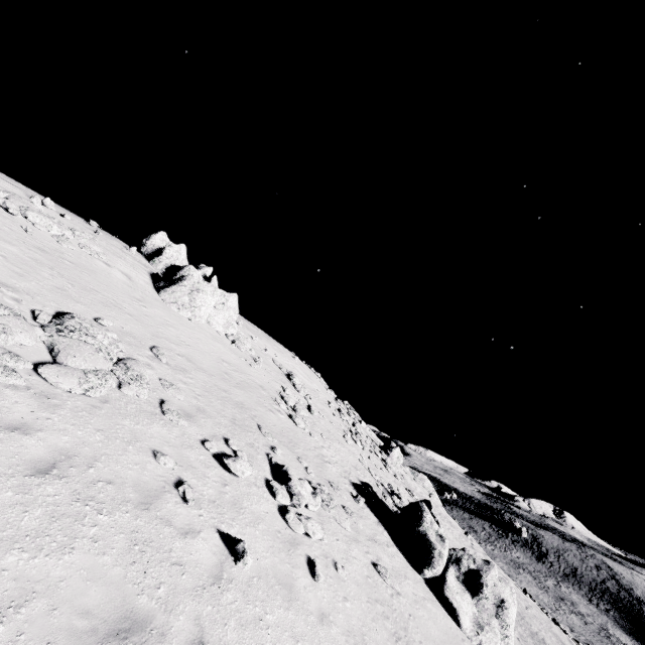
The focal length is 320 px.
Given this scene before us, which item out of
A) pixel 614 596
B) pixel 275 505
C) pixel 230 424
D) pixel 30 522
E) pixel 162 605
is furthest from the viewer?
pixel 614 596

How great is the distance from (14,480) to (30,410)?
6.32 feet

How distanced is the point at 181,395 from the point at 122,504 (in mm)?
5466

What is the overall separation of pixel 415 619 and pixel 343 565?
3.48 metres

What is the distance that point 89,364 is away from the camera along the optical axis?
372 inches

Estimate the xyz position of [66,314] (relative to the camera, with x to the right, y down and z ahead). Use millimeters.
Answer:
(-8481, -250, 10664)

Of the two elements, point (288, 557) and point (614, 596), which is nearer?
point (288, 557)

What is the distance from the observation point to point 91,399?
8.76 metres

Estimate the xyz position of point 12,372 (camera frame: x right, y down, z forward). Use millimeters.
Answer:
(-7188, 1157, 7480)

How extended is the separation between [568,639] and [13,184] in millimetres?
52046

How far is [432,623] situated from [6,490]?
1416cm

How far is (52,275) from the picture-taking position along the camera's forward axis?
506 inches

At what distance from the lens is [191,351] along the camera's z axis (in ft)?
54.9

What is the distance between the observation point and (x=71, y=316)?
10641 millimetres

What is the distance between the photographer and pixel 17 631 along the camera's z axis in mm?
4266

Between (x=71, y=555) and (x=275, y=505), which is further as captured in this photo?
(x=275, y=505)

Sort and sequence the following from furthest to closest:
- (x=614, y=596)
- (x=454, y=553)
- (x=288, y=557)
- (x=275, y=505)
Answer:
(x=614, y=596), (x=454, y=553), (x=275, y=505), (x=288, y=557)

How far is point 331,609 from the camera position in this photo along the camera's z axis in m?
8.77

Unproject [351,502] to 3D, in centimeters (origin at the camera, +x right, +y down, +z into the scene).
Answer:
(143, 896, 1606)

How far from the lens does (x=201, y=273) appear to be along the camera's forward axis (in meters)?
25.6

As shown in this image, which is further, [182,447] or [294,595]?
[182,447]

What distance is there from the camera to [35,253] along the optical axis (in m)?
13.5

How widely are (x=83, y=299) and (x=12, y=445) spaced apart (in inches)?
327
